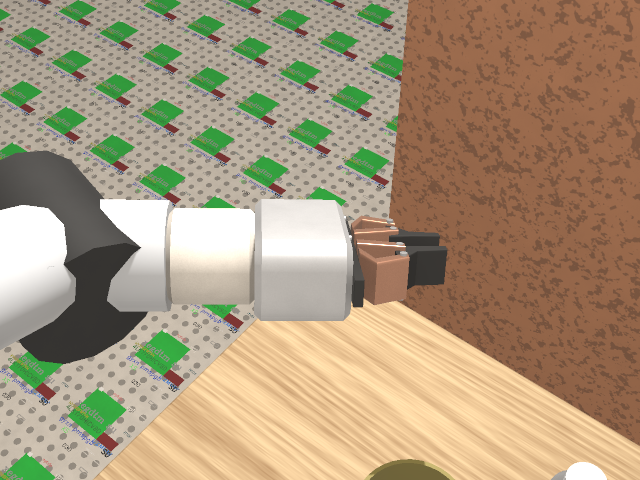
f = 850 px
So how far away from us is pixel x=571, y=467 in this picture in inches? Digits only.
24.4

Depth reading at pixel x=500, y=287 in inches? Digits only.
37.6

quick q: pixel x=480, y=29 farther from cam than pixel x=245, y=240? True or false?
True.

